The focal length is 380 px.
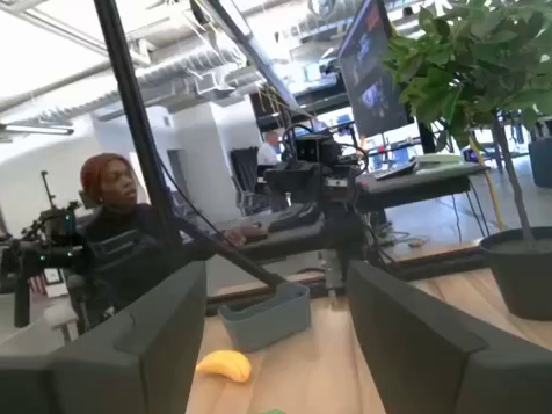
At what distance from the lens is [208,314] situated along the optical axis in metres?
0.815

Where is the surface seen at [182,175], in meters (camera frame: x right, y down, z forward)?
(-1.265, -0.422, 4.989)

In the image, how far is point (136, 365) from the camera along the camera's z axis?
0.054m

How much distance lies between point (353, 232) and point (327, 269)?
10.6 cm

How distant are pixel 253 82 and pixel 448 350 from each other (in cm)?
534.3

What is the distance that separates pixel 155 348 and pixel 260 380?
1.668 feet

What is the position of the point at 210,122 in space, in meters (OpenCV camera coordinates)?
(-0.896, -1.145, 5.042)

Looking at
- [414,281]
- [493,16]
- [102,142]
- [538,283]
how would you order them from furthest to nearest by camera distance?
1. [102,142]
2. [414,281]
3. [538,283]
4. [493,16]

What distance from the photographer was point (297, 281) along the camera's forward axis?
2.977 feet

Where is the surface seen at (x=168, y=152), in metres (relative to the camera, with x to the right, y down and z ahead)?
(-1.444, -0.730, 4.944)

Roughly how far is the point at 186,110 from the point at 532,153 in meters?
4.048

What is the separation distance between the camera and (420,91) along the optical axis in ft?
1.601

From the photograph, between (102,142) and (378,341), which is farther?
(102,142)

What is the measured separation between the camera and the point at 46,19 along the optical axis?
323.9 centimetres

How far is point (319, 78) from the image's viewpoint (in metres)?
5.018

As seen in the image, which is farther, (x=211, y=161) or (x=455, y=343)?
(x=211, y=161)

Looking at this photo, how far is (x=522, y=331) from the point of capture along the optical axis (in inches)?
19.60

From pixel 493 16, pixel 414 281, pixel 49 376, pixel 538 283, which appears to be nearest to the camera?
pixel 49 376

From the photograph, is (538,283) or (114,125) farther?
(114,125)

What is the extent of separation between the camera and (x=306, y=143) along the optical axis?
637 mm

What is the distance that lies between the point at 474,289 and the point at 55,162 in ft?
17.450

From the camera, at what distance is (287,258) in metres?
1.179

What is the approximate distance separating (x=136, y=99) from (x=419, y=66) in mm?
550
